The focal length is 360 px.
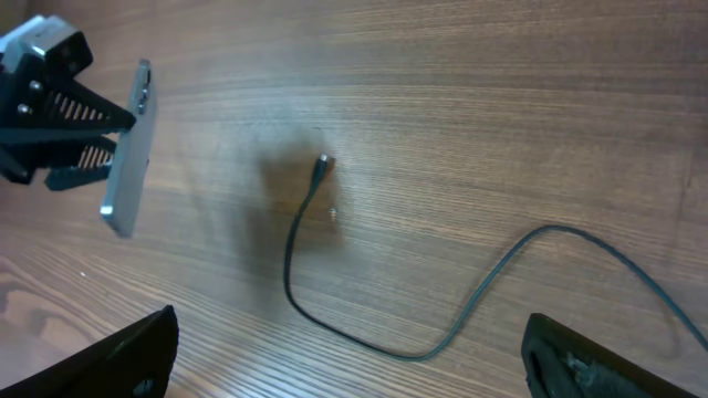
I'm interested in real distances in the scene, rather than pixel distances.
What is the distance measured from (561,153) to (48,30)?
45.0 cm

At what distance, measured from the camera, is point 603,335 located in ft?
0.917

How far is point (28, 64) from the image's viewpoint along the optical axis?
0.251 metres

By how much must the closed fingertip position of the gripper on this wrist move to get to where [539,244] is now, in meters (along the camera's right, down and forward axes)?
(0.163, 0.005, 0.213)

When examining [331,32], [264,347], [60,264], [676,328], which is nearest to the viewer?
[676,328]

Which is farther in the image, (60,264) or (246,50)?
(60,264)

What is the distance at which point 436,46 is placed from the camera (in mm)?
375

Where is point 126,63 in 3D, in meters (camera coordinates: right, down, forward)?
(-0.371, -0.224, 0.590)

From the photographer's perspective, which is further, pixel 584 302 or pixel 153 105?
pixel 153 105

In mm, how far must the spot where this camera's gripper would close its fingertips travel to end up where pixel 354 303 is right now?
281

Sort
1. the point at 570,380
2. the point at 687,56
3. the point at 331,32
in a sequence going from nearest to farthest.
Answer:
the point at 570,380 < the point at 687,56 < the point at 331,32

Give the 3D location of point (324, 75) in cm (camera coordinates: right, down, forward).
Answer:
(-3.0, -14.5, 42.5)

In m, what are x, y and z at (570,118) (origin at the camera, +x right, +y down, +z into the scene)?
(0.194, -0.070, 0.314)

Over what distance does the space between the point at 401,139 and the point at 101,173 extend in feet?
0.942

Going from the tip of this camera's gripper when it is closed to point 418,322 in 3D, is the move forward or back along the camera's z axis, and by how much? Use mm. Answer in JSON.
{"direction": "forward", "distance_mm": 243}

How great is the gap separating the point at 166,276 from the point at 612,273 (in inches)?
19.55

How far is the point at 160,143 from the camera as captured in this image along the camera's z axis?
524 millimetres

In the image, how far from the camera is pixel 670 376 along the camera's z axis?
0.855ft

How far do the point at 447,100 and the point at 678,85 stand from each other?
0.183 meters

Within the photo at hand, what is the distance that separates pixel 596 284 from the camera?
286 millimetres

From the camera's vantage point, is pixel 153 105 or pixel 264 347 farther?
pixel 264 347

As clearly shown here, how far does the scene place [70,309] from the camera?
0.551 m

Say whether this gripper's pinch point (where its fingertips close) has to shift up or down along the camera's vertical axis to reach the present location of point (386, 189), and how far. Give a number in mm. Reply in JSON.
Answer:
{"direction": "up", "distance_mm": 44}

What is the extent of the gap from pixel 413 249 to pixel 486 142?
12.4cm

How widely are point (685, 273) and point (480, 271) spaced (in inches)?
5.71

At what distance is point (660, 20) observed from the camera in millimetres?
298

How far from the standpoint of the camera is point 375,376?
34.6cm
